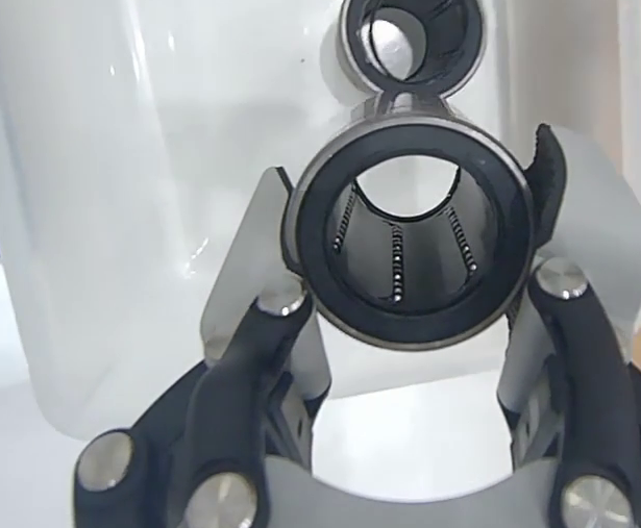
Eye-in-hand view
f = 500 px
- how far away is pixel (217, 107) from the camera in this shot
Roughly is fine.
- 24 cm
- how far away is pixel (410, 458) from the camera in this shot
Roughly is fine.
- 31 cm
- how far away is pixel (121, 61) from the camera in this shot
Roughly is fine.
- 23 cm
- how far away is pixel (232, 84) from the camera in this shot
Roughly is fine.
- 23 cm
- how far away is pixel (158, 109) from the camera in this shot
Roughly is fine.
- 24 cm
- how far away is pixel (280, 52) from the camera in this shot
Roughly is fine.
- 23 cm
